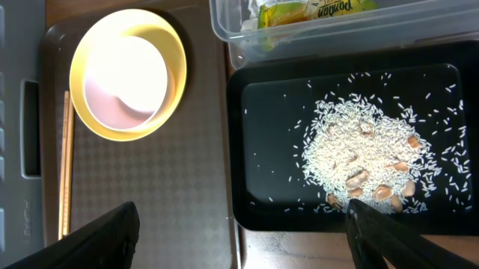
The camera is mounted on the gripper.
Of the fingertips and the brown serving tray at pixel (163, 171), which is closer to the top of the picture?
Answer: The brown serving tray at pixel (163, 171)
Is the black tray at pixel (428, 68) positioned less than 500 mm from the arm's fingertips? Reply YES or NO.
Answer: YES
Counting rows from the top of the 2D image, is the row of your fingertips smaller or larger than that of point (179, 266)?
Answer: Smaller
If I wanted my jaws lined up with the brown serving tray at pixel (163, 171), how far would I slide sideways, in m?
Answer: Left 0.104 m
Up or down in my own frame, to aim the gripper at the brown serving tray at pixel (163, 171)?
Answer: Down
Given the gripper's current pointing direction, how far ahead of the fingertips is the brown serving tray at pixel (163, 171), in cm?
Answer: 21.3 cm
